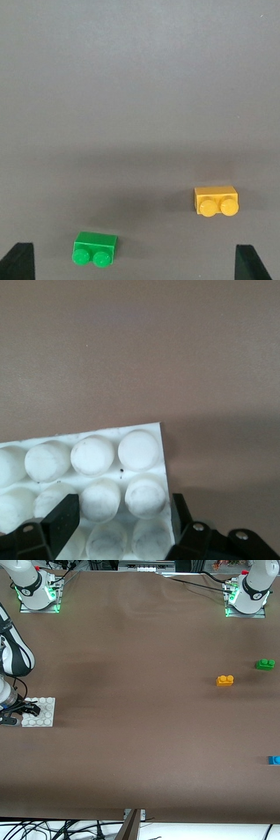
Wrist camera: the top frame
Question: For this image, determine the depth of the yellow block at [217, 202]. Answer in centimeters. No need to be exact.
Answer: roughly 52 cm

